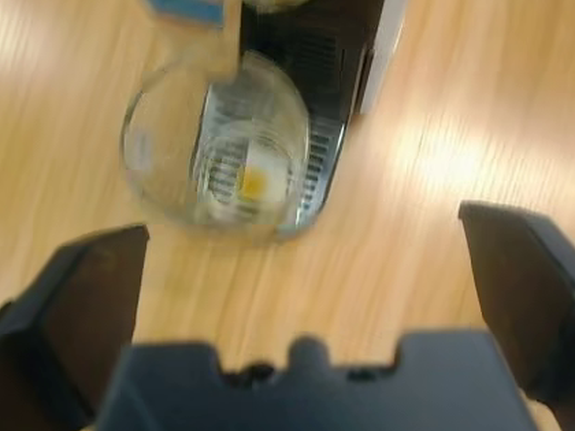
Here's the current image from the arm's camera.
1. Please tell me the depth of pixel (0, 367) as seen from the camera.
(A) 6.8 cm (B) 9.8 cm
A
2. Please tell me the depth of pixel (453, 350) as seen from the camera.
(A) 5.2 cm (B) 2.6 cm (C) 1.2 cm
A
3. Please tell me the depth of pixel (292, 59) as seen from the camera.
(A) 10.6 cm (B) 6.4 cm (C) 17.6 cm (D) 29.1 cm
C
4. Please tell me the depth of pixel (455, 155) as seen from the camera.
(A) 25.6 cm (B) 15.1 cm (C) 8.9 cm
A
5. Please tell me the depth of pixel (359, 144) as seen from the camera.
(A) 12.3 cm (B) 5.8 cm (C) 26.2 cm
C
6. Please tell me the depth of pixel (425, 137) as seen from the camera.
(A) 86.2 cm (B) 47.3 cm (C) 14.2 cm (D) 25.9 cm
D
